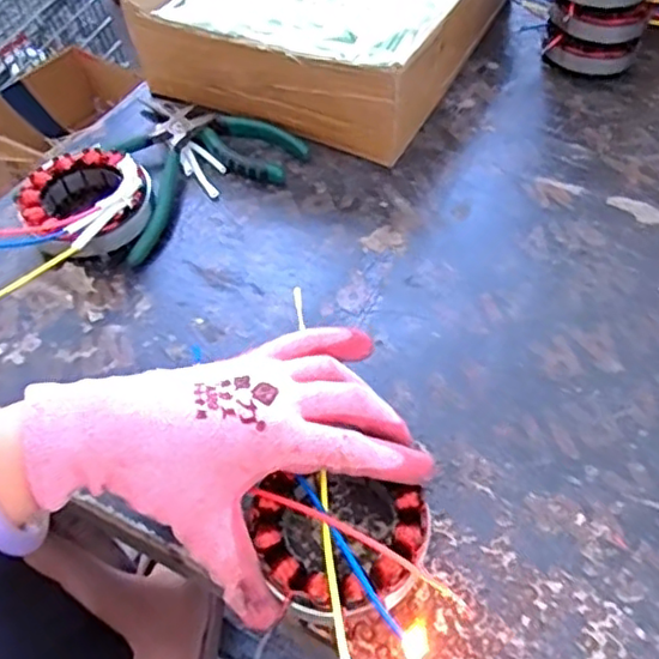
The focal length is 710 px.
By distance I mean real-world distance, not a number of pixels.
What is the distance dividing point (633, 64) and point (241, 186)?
0.375 meters

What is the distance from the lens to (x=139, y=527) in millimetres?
392

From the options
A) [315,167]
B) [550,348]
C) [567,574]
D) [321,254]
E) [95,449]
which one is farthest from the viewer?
[315,167]

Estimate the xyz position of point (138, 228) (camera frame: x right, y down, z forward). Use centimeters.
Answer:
(-13.0, -7.0, 49.5)

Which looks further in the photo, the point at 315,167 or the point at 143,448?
the point at 315,167

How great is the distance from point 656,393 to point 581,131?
25.3cm

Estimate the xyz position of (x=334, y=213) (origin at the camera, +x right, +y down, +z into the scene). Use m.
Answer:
(0.004, -0.086, 0.518)

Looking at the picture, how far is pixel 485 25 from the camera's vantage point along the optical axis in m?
0.638

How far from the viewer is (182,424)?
0.322 metres

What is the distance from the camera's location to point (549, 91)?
1.964 ft

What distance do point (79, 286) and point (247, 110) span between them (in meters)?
0.195

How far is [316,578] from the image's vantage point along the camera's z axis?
33.8 centimetres

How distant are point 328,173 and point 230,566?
1.019 feet

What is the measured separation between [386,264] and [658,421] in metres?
0.200

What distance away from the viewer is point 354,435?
0.344 m

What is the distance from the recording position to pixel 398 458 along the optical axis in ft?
1.128

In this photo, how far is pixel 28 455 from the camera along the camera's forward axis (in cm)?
30.5

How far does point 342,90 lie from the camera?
1.654ft

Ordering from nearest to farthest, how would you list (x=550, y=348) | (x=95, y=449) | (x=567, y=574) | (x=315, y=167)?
(x=95, y=449)
(x=567, y=574)
(x=550, y=348)
(x=315, y=167)

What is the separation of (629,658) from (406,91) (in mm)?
379

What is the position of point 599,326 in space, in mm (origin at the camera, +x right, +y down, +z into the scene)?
(175, -2, 447)

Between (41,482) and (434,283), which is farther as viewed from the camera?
(434,283)
